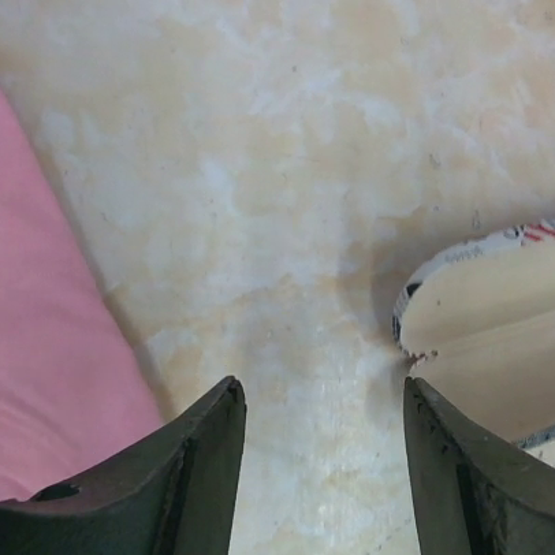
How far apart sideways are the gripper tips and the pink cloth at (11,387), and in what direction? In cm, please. Left by 11.0 cm.
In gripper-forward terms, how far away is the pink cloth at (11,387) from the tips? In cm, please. Roughly 2.0 cm.
